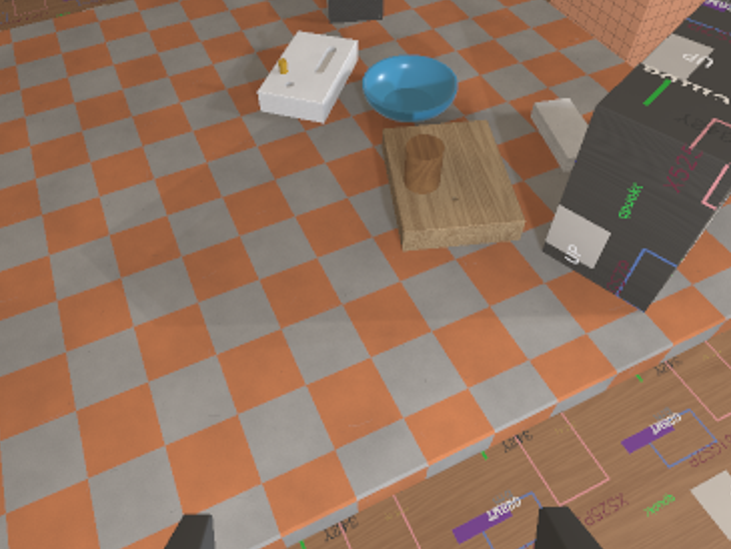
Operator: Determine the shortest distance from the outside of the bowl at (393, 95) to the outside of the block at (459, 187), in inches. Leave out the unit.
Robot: 0.5
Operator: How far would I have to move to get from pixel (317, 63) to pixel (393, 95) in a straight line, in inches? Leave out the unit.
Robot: 3.2
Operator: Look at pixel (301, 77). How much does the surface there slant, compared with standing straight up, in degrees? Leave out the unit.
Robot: 89
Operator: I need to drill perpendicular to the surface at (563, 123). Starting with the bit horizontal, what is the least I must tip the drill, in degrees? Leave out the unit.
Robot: 89
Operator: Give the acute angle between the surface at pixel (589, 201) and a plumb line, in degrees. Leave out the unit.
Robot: 0
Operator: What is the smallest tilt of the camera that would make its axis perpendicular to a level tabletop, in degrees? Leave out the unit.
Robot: 36
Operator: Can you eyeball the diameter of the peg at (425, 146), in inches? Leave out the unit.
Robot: 1.2
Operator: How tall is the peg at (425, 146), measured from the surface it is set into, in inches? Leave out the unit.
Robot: 1.4
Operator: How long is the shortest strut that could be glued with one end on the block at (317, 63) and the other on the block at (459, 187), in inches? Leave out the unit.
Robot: 2.6
